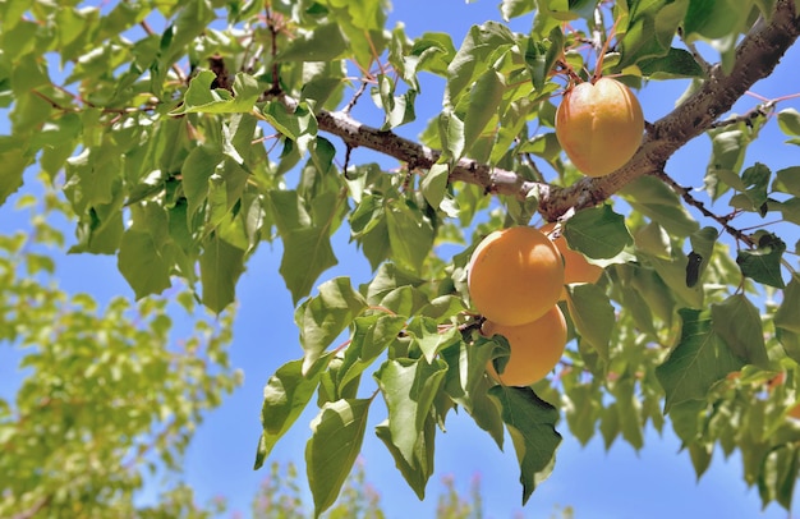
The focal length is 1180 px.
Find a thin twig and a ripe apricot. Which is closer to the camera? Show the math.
Thin twig: pixel (703, 209), depth ≈ 70.8 cm
Ripe apricot: pixel (600, 125), depth ≈ 59.1 cm
Compare the depths: 59.1 < 70.8
Closer: ripe apricot
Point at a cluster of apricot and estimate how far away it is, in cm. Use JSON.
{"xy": [525, 297], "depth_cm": 58.2}
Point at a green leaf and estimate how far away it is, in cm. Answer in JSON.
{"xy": [334, 448], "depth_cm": 57.0}
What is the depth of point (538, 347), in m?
0.61
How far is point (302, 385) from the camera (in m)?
0.60
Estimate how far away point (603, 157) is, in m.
0.60
